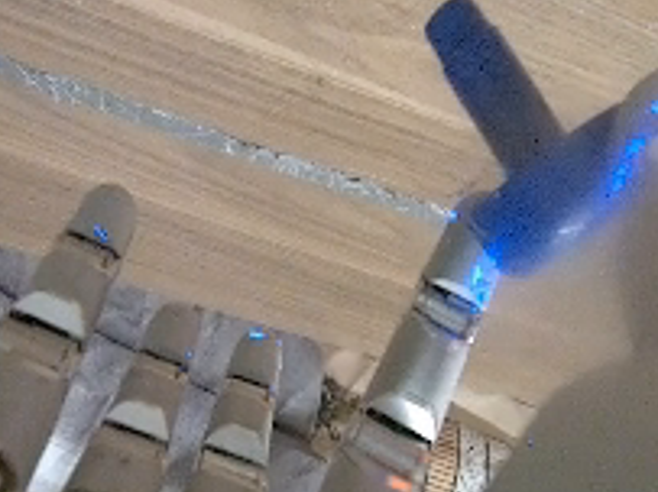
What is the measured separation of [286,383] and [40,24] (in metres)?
0.389

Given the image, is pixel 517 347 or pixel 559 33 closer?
pixel 559 33

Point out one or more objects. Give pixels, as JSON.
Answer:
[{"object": "blue peg", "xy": [494, 82]}]

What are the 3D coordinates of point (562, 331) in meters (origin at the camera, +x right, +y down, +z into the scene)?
(0.169, 0.061, 0.545)

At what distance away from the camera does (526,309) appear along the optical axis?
521mm

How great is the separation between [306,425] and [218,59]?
0.383 meters

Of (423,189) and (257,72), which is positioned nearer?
(257,72)

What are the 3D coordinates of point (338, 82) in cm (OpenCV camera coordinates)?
(0.3, -6.3, 33.1)

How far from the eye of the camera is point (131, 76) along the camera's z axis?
34.8 cm

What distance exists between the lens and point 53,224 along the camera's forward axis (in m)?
0.513

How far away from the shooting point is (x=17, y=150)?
427 millimetres

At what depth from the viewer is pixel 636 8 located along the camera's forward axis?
0.272m

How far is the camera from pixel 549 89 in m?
0.316

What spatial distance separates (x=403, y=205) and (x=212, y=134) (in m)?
0.112

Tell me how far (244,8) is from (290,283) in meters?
0.270

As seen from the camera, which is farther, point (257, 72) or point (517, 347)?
point (517, 347)

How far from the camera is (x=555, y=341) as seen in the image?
0.565 metres

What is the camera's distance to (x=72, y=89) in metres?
0.365
